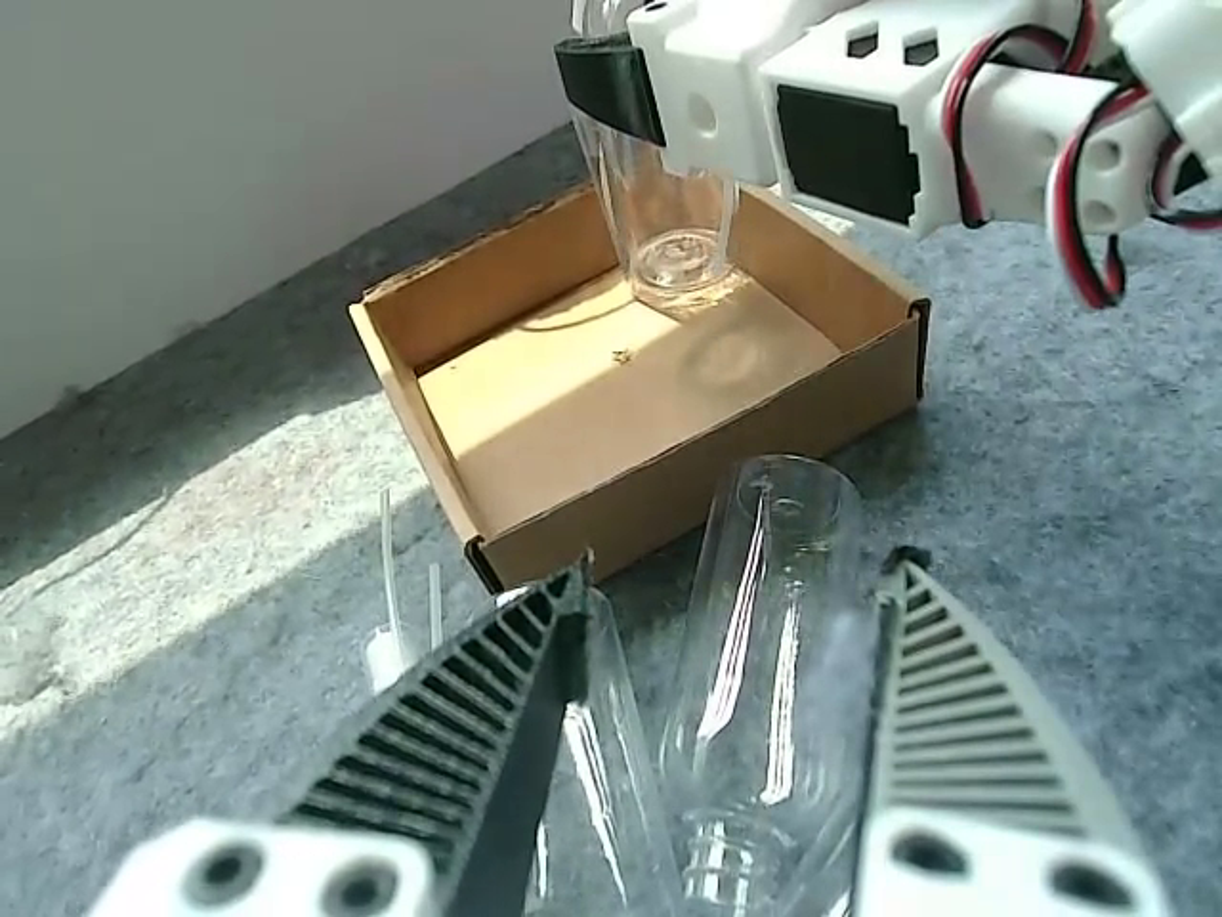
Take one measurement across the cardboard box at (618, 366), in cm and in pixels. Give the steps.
Physical span: about 15.1 cm
Edge pixels: (422, 465), (854, 249)
Span in pixels = sqrt((854 - 422)^2 + (465 - 249)^2) = 483 px
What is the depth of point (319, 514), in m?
0.320
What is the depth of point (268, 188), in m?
0.422
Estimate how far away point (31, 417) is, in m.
0.419
